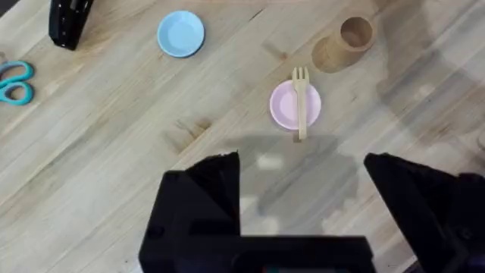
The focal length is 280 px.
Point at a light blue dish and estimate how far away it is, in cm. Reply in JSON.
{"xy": [180, 34], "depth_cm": 46.3}
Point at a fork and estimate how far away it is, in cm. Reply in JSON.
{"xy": [300, 76], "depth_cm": 43.3}
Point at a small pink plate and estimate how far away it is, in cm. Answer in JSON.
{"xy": [283, 107], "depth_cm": 44.0}
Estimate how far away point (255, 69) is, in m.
0.45
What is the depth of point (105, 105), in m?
0.47
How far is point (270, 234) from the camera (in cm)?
42.8
